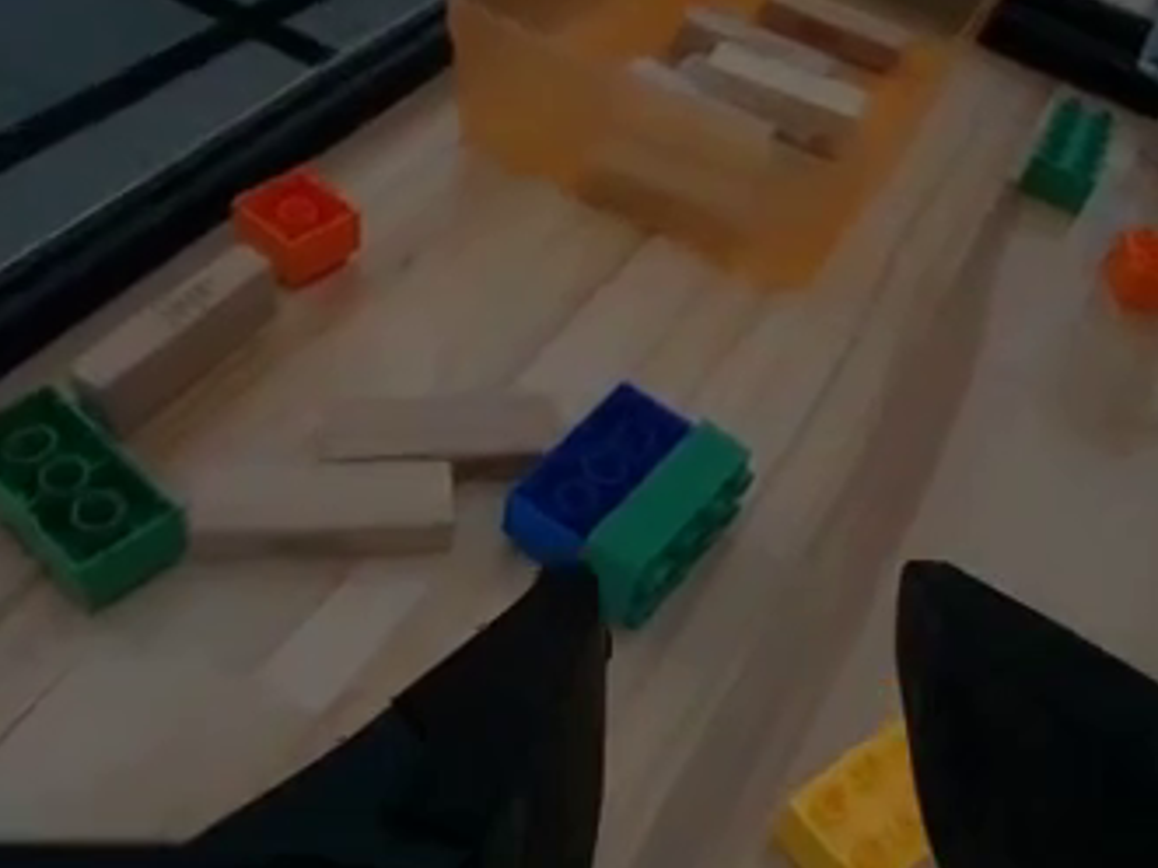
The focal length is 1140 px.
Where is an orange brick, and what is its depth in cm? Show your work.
Location: (292, 211)
Edge pixels: (263, 186), (339, 269)
Apparent size = √((339 - 263)² + (269 - 186)²) = 113 px
Actual size ≈ 4.0 cm
Depth = focal length · actual size / apparent size = 1140 · 4.0 / 113 = 40.4 cm
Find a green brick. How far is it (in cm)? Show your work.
Location: (61, 477)
Edge pixels: (24, 540), (118, 446)
Apparent size = √((118 - 24)² + (540 - 446)²) = 133 px
Actual size ≈ 3.5 cm
Depth = focal length · actual size / apparent size = 1140 · 3.5 / 133 = 30.0 cm
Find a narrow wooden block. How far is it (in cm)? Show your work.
Location: (183, 334)
Edge pixels: (89, 407), (264, 267)
Apparent size = √((264 - 89)² + (407 - 267)²) = 224 px
Actual size ≈ 7.3 cm
Depth = focal length · actual size / apparent size = 1140 · 7.3 / 224 = 37.2 cm
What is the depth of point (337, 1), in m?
2.047
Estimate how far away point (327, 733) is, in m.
0.303
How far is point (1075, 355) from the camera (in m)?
0.470
